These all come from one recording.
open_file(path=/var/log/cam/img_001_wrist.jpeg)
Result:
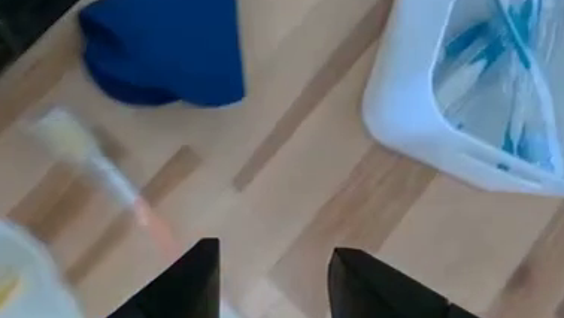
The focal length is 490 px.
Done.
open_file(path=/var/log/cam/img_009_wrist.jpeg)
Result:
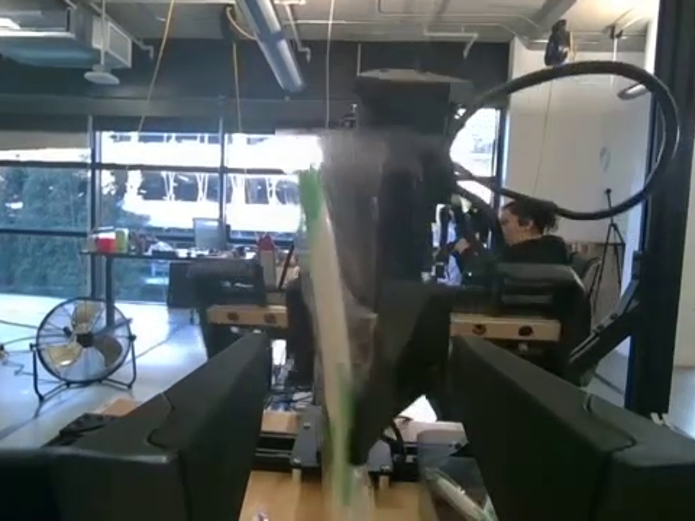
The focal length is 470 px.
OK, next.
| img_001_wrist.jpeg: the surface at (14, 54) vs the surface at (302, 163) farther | The surface at (302, 163) |
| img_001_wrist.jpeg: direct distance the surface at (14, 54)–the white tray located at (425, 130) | 215 mm |
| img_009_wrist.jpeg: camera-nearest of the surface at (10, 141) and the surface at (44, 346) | The surface at (44, 346) |
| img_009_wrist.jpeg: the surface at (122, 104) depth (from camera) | 4484 mm |
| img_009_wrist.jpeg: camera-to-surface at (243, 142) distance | 4500 mm |
